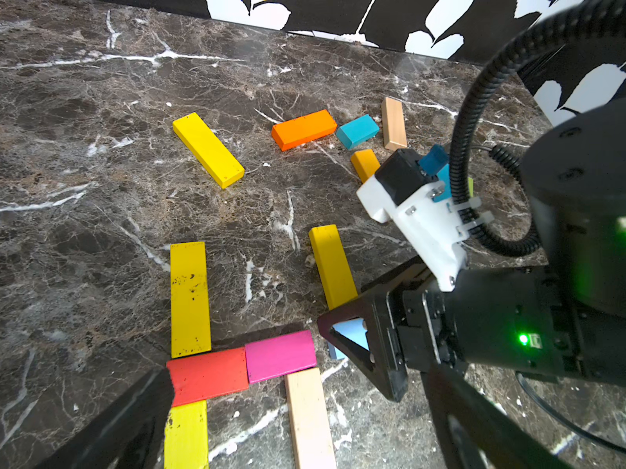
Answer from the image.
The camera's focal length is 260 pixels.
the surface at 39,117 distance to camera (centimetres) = 24.6
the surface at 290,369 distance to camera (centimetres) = 22.4
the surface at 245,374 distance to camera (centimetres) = 21.1
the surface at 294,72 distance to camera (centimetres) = 39.8
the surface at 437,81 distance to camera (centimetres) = 52.1
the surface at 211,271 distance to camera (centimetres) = 24.6
